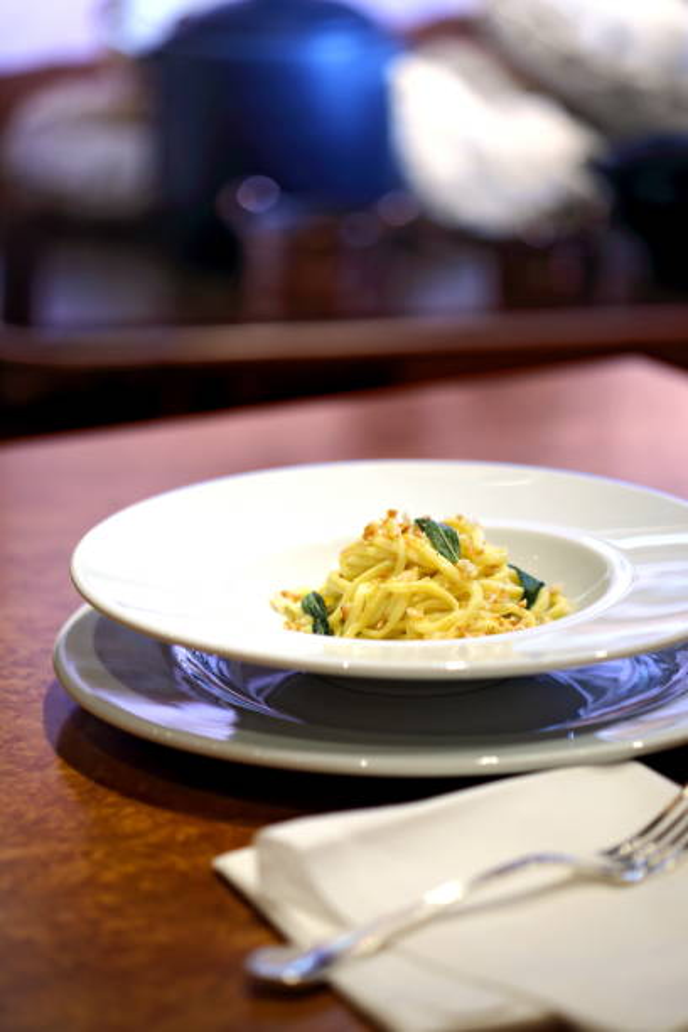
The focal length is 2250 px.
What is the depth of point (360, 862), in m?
0.771
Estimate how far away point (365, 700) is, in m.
0.906
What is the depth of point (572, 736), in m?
0.862
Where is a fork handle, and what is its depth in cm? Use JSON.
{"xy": [395, 921], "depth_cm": 73.9}
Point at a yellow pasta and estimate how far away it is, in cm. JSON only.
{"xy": [420, 587], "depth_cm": 94.6}
